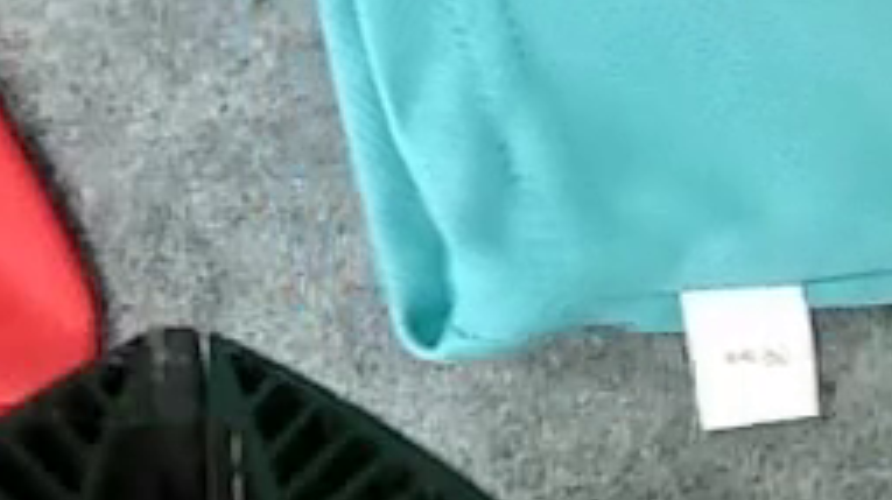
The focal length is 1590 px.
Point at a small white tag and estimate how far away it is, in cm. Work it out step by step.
Pixel: (750, 337)
Opposite edges: (743, 293), (760, 421)
Size in pixels = √((760 − 743)² + (421 − 293)²) = 129 px
Physical size ≈ 1.8 cm
Distance = focal length × physical size ÷ size in pixels = 1590 × 1.8 ÷ 129 = 22.2 cm
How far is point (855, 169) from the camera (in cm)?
20.8
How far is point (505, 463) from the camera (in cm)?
21.8
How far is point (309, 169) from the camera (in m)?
0.210
